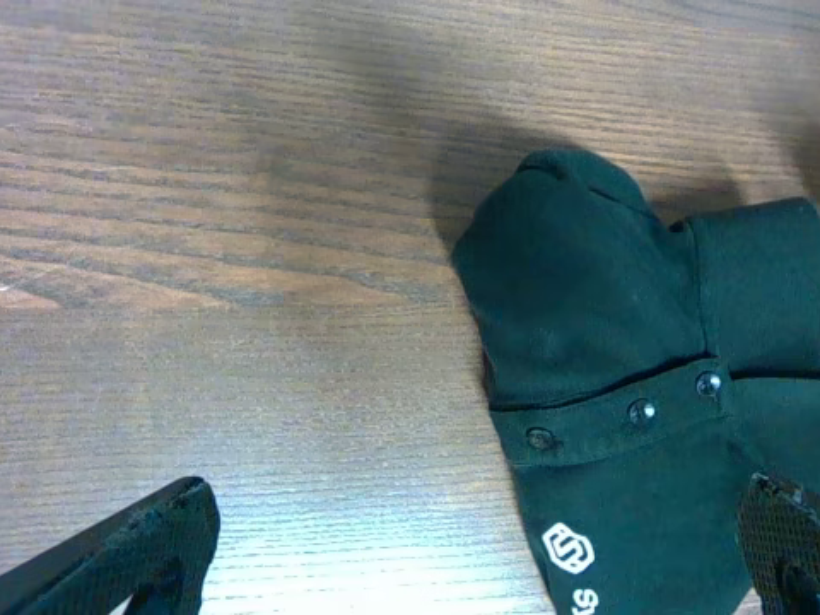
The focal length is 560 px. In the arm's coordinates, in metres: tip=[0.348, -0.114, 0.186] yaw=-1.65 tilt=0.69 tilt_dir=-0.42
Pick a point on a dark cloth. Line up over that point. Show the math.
Dark cloth: at (632, 310)
Spot straight below the gripper: (374, 446)
Offset right in the picture ≈ 0.104 m
Offset up in the picture ≈ 0.061 m
Picture right, in the arm's axes = (cos(yaw), sin(yaw)) = (cos(-1.65), sin(-1.65)) = (-0.079, -0.997)
Picture up, in the arm's axes = (-sin(yaw), cos(yaw)) = (0.997, -0.079)
Move = offset right × picture right + offset up × picture up = 0.104 × (-0.079, -0.997) + 0.061 × (0.997, -0.079) = (0.053, -0.109) m
New position = tip + move = (0.348, -0.114) + (0.053, -0.109) = (0.401, -0.223) m
Length of the move = √(0.053² + (-0.109)²) = 0.121 m
Lined up to begin with (within 0.02 m)? 0.121 ≥ 0.02, so no
